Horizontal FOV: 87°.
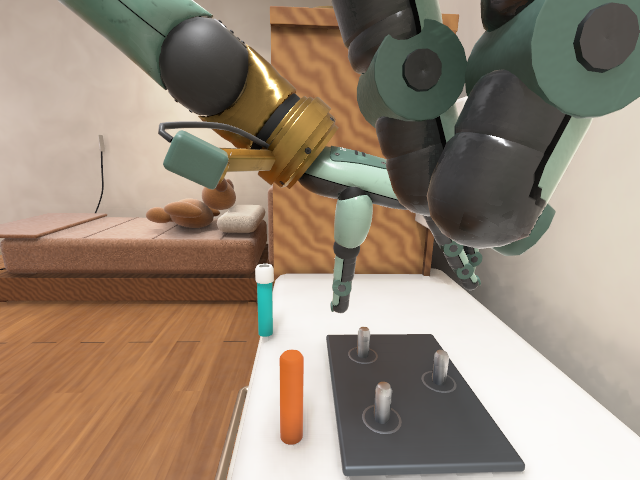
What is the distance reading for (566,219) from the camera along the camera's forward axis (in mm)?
568

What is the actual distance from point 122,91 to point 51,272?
6.201ft

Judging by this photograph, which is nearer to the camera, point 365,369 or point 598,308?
point 365,369

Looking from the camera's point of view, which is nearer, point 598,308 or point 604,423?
point 604,423

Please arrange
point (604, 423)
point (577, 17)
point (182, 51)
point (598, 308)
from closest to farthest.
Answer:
point (577, 17) < point (182, 51) < point (604, 423) < point (598, 308)

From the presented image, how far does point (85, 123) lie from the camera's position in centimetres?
337.0

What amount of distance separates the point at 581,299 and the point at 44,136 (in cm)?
442.2

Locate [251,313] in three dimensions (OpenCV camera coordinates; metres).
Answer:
(-0.491, 0.527, 2.410)

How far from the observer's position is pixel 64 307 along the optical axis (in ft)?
8.002

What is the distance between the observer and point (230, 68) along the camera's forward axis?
199 millimetres

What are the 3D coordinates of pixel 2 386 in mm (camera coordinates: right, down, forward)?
(-1529, 706, 1618)

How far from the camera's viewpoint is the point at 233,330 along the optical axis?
2.174 metres

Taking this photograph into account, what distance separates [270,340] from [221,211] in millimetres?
3342

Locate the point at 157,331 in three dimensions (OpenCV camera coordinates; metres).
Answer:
(-1.036, 0.583, 2.142)

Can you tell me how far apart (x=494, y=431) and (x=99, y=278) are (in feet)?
9.190

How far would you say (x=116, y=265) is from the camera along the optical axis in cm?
249.7

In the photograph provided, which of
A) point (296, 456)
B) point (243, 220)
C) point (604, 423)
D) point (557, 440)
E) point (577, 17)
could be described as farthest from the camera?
point (243, 220)

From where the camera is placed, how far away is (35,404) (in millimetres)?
1509

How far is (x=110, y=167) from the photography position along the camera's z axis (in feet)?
11.433

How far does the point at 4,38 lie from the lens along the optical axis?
3155mm

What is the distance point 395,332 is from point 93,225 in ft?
10.398

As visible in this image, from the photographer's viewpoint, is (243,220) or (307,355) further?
(243,220)

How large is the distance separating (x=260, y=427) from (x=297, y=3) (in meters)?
3.765
